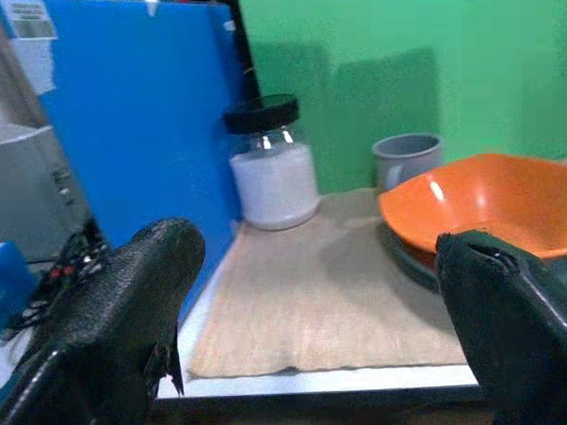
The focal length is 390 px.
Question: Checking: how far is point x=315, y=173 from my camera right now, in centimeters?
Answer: Approx. 57.3 centimeters.

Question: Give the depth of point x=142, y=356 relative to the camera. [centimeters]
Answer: Approx. 6.9 centimeters.

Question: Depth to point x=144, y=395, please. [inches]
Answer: Approx. 2.8 inches.

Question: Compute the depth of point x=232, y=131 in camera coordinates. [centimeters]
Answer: Approx. 47.0 centimeters.

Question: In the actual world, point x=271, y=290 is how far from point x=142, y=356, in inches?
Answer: Approx. 13.2 inches.

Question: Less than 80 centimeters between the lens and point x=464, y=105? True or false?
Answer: True.

